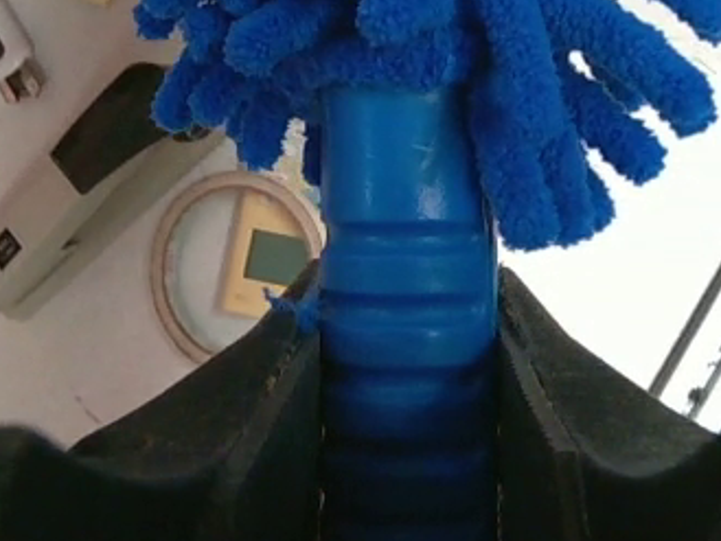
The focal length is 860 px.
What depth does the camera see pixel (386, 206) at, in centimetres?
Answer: 11.1 centimetres.
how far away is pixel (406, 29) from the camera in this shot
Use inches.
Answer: 3.8 inches.
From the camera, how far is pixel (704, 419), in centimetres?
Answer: 37.6 centimetres.
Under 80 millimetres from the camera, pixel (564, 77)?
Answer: No.
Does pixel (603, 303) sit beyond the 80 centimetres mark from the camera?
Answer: No.
